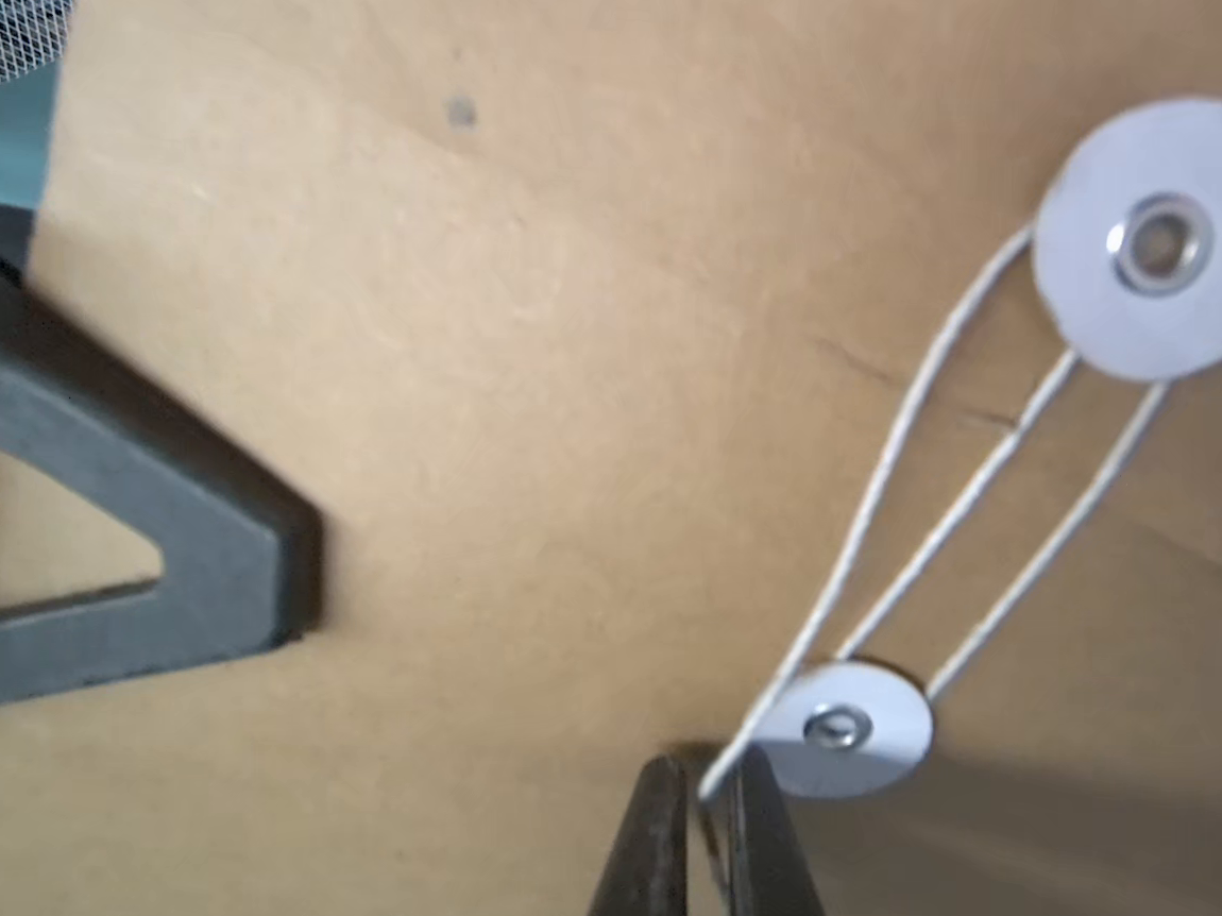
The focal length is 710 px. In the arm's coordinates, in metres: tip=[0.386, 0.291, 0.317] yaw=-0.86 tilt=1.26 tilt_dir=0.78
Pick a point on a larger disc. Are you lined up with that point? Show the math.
Larger disc: pixel (1173, 240)
Where the gripper would land if it went straight down: (707, 816)
Gap right in the image ≈ 0.055 m
Gap up in the image ≈ 0.024 m
Image right, in the arm's axes = (cos(yaw), sin(yaw)) = (cos(-0.86), sin(-0.86)) = (0.652, -0.758)
Image up, in the arm's axes = (-sin(yaw), cos(yaw)) = (0.758, 0.652)
Move = gap right * image right + gap up * image up = 0.055 * (0.652, -0.758) + 0.024 * (0.758, 0.652) = (0.054, -0.026) m
Target = tip + move = (0.386, 0.291) + (0.054, -0.026) = (0.440, 0.265) m
Distance to move = sqrt(0.054^2 + (-0.026)^2) = 0.060 m
Lined up (within 0.02 m)? 0.060 >= 0.02, so no
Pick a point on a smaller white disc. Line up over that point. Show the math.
Smaller white disc: pixel (852, 729)
Where the gripper would land if it went straight down: (707, 816)
Gap right in the image ≈ 0.020 m
Gap up in the image ≈ 0.004 m
Image right, in the arm's axes = (cos(yaw), sin(yaw)) = (cos(-0.86), sin(-0.86)) = (0.652, -0.758)
Image up, in the arm's axes = (-sin(yaw), cos(yaw)) = (0.758, 0.652)
Move = gap right * image right + gap up * image up = 0.020 * (0.652, -0.758) + 0.004 * (0.758, 0.652) = (0.016, -0.013) m
Target = tip + move = (0.386, 0.291) + (0.016, -0.013) = (0.402, 0.278) m
Distance to move = sqrt(0.016^2 + (-0.013)^2) = 0.021 m
Already lined up (within 0.02 m)? 0.021 >= 0.02, so no
